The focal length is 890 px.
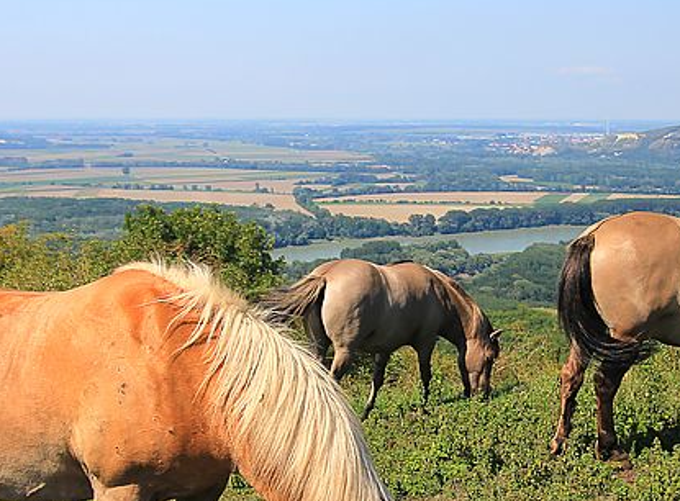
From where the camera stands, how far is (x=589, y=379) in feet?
41.6

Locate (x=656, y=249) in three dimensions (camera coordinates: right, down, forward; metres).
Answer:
(2.97, 0.00, 8.34)

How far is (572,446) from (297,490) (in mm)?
4918

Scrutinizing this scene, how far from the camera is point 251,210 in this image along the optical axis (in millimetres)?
72273

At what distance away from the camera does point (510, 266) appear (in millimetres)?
44120

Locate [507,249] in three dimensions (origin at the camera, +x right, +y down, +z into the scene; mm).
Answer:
(10439, 2, 55841)

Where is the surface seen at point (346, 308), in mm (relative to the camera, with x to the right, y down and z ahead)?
(93, 811, 12298)

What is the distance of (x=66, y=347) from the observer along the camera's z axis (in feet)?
15.8

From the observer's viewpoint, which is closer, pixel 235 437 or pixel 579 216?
pixel 235 437

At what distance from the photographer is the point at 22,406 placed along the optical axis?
15.9 feet

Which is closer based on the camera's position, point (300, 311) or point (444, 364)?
point (300, 311)

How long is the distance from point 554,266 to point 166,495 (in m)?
41.6

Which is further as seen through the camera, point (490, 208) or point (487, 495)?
point (490, 208)

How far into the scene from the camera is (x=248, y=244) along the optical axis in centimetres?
2121

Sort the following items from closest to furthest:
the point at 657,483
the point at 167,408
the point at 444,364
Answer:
the point at 167,408 < the point at 657,483 < the point at 444,364

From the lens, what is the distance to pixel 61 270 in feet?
64.9

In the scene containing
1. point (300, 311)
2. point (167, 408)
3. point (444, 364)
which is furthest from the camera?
point (444, 364)

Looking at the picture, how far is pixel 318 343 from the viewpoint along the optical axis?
12837 millimetres

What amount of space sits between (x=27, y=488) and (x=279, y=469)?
59.8 inches

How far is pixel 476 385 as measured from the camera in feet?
45.8

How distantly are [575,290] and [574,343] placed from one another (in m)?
0.58

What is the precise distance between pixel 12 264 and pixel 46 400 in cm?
1914

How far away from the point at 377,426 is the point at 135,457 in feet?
20.6
